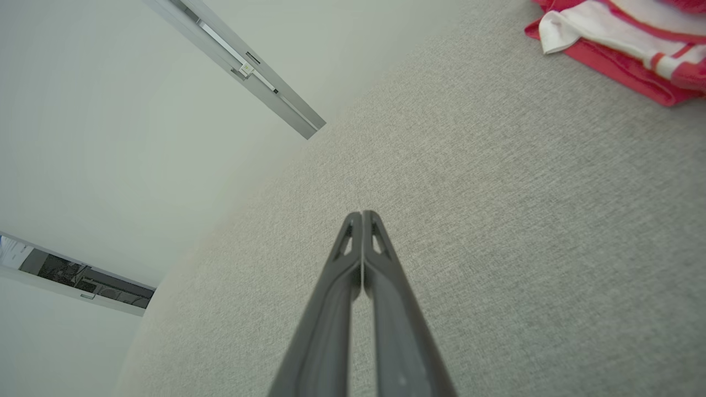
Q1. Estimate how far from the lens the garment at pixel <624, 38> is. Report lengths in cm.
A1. 14.3

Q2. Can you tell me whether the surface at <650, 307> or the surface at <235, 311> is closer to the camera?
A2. surface at <650, 307>

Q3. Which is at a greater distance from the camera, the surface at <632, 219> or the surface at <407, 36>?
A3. surface at <407, 36>

